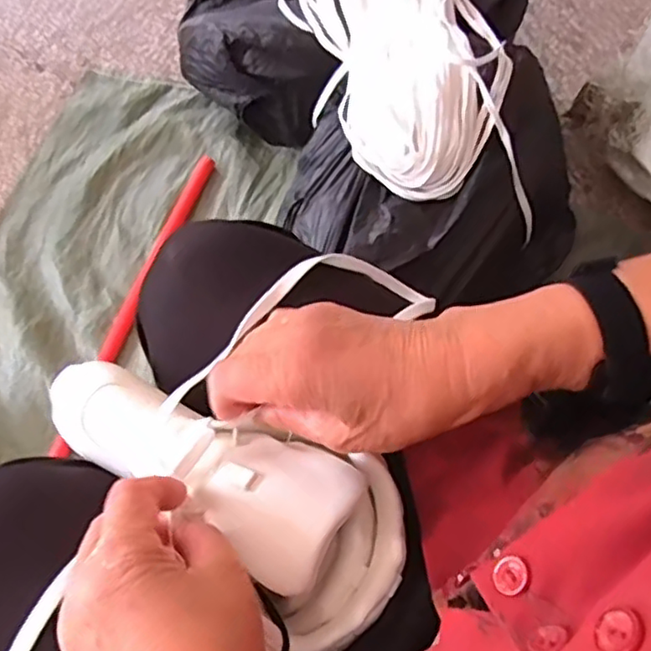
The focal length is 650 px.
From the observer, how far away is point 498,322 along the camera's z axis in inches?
12.28

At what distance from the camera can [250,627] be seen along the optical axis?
10.29 inches

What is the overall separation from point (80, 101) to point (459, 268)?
657 mm

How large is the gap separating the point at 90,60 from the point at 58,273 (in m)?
0.387

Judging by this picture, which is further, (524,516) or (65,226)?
(65,226)

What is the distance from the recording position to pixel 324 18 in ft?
2.876

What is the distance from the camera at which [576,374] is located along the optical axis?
12.07 inches

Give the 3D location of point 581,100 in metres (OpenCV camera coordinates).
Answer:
(0.382, -0.332, 0.969)

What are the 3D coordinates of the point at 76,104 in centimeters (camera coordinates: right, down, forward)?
(-38.2, -33.8, 104.8)

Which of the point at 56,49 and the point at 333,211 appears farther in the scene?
the point at 56,49

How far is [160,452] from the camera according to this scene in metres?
0.350

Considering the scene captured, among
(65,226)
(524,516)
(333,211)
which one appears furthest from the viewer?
(65,226)

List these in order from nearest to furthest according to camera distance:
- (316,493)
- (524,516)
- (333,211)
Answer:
(524,516), (316,493), (333,211)

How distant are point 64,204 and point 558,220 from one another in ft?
2.260

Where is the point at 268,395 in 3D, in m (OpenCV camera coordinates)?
(-0.027, 0.034, 0.312)

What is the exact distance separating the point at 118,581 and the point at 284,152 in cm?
82.1

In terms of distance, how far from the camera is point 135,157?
1008 millimetres

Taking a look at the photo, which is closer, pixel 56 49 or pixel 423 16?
pixel 423 16

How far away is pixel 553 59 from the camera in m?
1.090

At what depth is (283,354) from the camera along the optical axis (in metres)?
0.311

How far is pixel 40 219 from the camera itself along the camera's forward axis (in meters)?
0.963

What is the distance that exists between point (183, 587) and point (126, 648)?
30mm

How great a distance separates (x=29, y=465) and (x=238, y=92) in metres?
0.672
